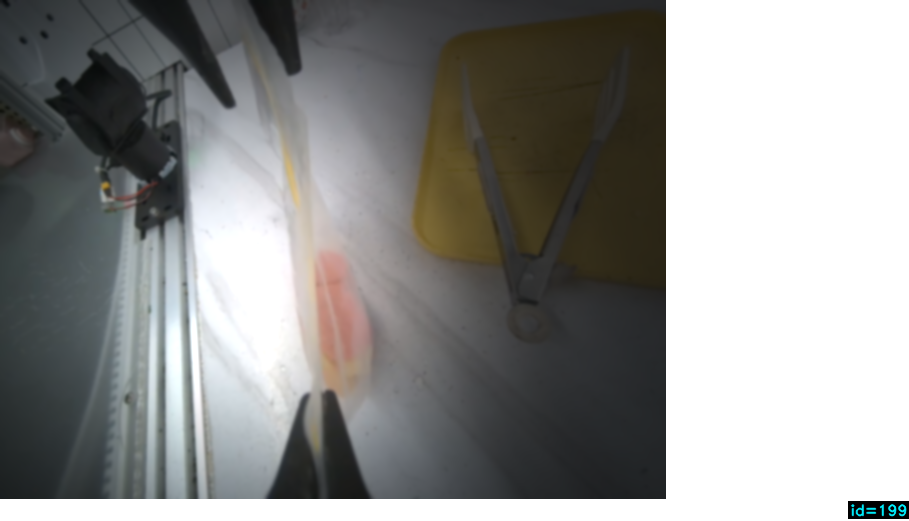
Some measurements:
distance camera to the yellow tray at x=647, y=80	27.6 centimetres
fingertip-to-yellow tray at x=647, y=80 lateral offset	31.8 centimetres right
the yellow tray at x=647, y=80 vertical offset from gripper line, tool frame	9.9 centimetres up
